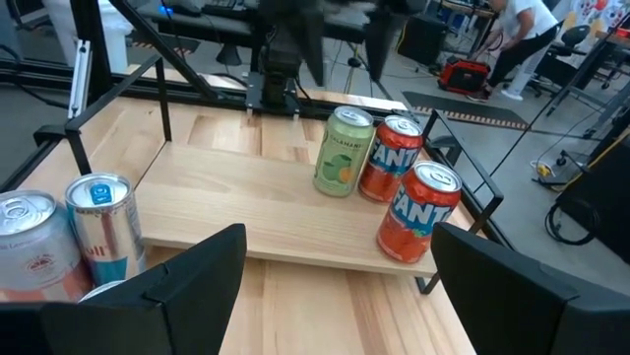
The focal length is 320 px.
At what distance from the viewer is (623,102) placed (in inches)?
124.14

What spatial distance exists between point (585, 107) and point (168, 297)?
18.080ft

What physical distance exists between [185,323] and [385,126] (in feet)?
1.32

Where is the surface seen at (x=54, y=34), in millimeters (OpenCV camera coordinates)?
(-2097, -1185, 2573)

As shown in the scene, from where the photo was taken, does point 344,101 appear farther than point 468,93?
No

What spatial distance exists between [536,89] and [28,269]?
5339mm

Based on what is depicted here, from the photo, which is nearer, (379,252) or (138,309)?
(138,309)

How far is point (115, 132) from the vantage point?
567 millimetres

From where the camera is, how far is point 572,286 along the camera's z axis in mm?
62

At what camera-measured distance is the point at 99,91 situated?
64.6 centimetres

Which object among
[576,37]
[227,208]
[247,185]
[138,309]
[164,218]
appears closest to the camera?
[138,309]

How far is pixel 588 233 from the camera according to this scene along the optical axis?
1.99 m

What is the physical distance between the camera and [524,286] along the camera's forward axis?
66 mm

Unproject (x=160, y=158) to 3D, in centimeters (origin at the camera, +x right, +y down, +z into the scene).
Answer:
(-22.3, -3.2, 46.8)

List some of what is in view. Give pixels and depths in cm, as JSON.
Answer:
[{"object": "green can", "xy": [342, 148], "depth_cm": 42.5}]

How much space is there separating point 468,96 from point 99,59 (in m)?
3.83

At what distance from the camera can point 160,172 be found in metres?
0.45

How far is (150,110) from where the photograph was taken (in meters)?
0.65
